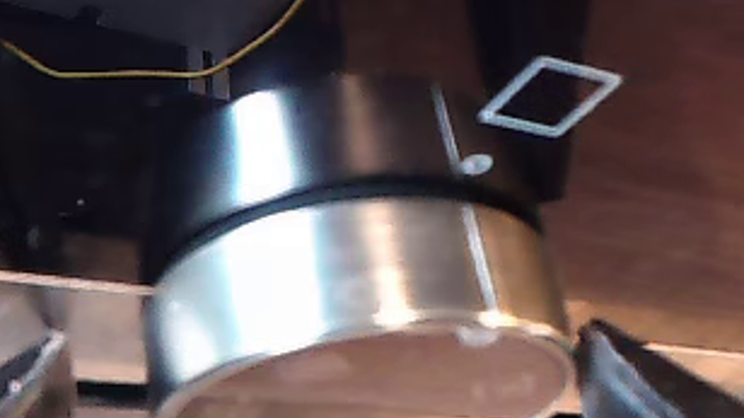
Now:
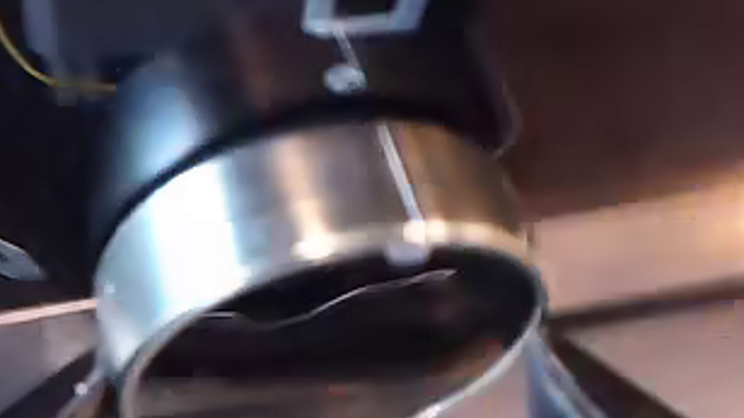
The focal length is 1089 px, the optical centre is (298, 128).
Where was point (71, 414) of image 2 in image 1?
on the gripper
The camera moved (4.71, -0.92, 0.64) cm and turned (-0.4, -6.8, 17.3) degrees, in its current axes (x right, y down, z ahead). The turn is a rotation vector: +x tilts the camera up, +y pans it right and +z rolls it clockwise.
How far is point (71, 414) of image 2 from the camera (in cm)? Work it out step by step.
In image 1: it moves with the camera, so can't triangulate
Depth ≈ 10.7 cm
